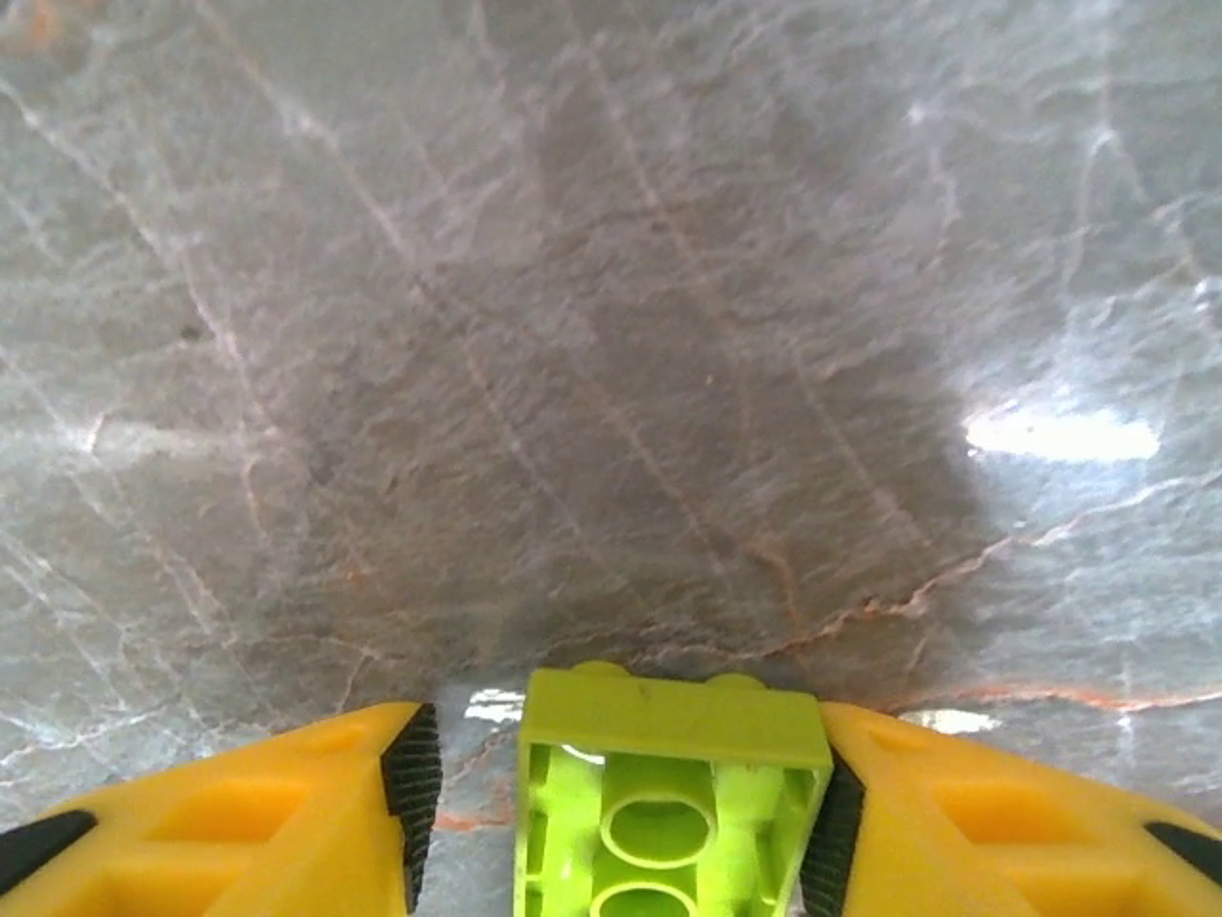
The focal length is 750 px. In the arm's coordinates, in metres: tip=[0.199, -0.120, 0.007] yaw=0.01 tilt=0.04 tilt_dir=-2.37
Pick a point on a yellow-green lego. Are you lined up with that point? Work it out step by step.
Yellow-green lego: at (673, 793)
Spot straight below the gripper: (611, 738)
Error right in the picture ≈ 0.007 m
Error up in the picture ≈ 0.007 m, after correcting for the viewing angle (in raw pixels, the point is below the landing spot)
Picture right, in the arm's axes = (cos(yaw), sin(yaw)) = (cos(0.01), sin(0.01)) = (1.000, 0.010)
Picture up, in the arm's axes = (-sin(yaw), cos(yaw)) = (-0.010, 1.000)
Move = error right × picture right + error up × picture up = 0.007 × (1.000, 0.010) + 0.007 × (-0.010, 1.000) = (0.007, 0.007) m
New position = tip + move = (0.199, -0.120) + (0.007, 0.007) = (0.206, -0.113) m
Distance to move = √(0.007² + 0.007²) = 0.010 m
Lined up (within 0.02 m)? 0.010 < 0.02, so yes
